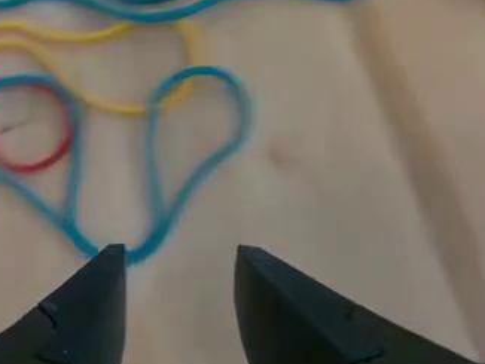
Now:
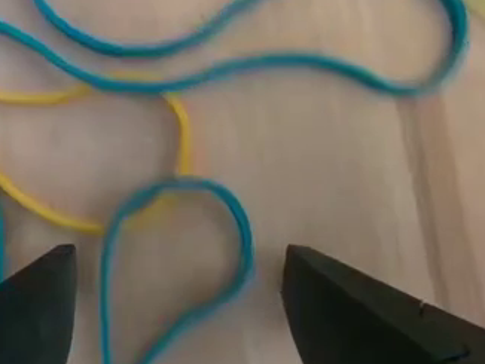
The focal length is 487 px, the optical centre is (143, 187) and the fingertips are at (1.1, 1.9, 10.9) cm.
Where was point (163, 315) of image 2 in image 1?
[192, 164]
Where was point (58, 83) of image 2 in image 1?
[108, 24]
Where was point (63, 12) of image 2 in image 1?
out of view
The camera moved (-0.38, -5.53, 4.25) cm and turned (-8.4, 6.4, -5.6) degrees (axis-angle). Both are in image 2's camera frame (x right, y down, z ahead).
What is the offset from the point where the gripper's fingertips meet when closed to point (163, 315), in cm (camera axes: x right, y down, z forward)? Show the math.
Match in image 1: (192, 164)
Lens distortion: small
Without the rotation = (192, 164) rotated by (8.4, -6.4, 5.6) degrees = (143, 94)
Shift in y = 94 − 315 = -221 px
Pixels from centre = 94 − 187 = -93 px
Depth = (focal length × move down − pixels from centre × move ahead) ÷ shift = (487 × (-5.53) − (-93) × 4.25) ÷ (-221) = (-2693.11 − (-395.25)) ÷ (-221) = -2297.86 ÷ (-221) = 10.4 cm
Right of the camera = (x − centre x) × depth ÷ focal length = (163 − 143) × 10.4 ÷ 487 = 0.4 cm
Down from the camera = (y − centre y) × depth ÷ focal length = (315 − 187) × 10.4 ÷ 487 = 2.7 cm
Offset = (right, down, depth) − fingertips = (0.4, 2.7, 10.4) − (1.1, 1.9, 10.9) = (-0.7, 0.8, -0.5) cm
If I closed now, would that point be between the fingertips? yes
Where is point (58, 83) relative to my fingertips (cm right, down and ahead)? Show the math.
Match in image 1: (108, 24)
Lens distortion: small
Without the rotation = (108, 24) rotated by (8.4, -6.4, 5.6) degrees = (70, -69)
Shift in y = -69 − 83 = -152 px
Pixels from centre = -69 − 187 = -256 px
Depth = (focal length × move down − pixels from centre × move ahead) ÷ shift = (487 × (-5.53) − (-256) × 4.25) ÷ (-152) = (-2693.11 − (-1088)) ÷ (-152) = -1605.11 ÷ (-152) = 10.6 cm
Right of the camera = (x − centre x) × depth ÷ focal length = (58 − 143) × 10.6 ÷ 487 = -1.9 cm
Down from the camera = (y − centre y) × depth ÷ focal length = (83 − 187) × 10.6 ÷ 487 = -2.3 cm
Offset = (right, down, depth) − fingertips = (-1.9, -2.3, 10.6) − (1.1, 1.9, 10.9) = (-3.0, -4.2, -0.3) cm
If I closed now, would that point be between the fingertips? no
